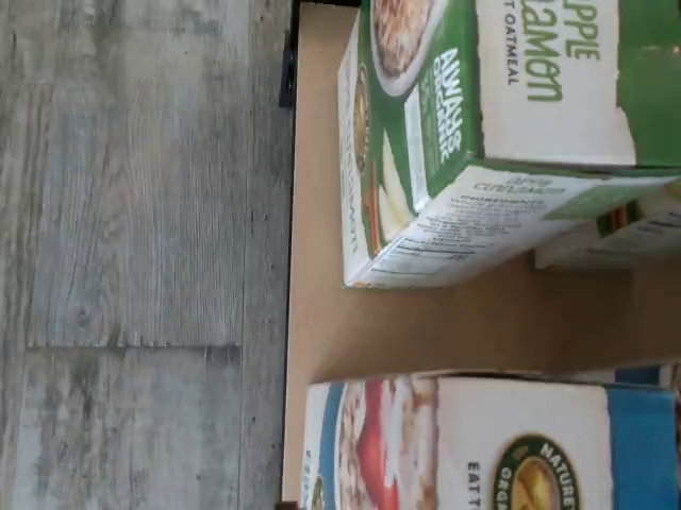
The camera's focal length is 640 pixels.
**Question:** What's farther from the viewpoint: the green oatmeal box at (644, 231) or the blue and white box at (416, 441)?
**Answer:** The green oatmeal box.

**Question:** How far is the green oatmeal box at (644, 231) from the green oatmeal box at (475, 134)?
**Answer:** About 16.1 cm.

